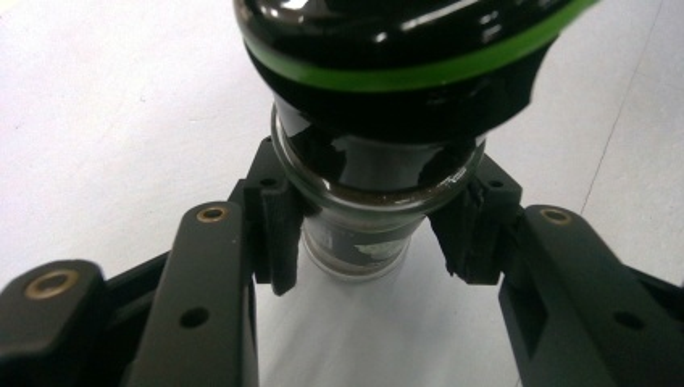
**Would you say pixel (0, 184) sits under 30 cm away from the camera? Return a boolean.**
True

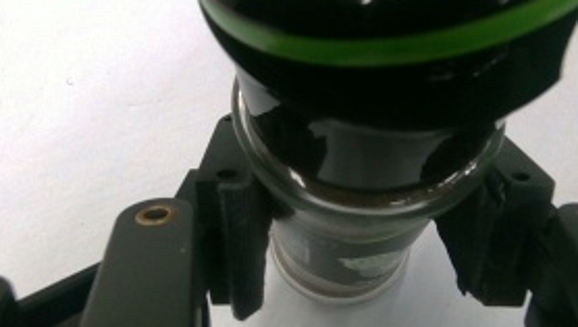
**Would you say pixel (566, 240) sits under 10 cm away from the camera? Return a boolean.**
True

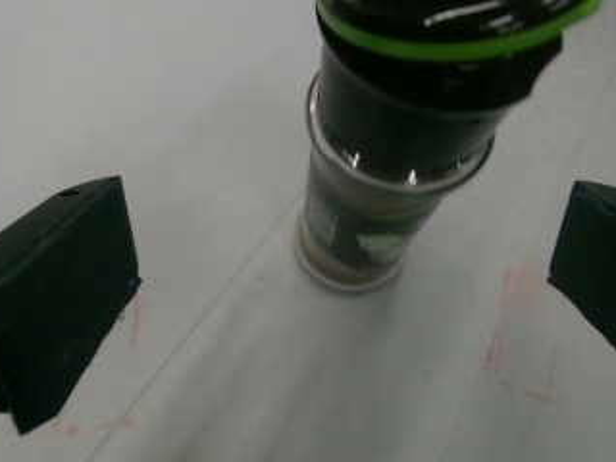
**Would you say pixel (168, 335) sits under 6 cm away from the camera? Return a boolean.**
False

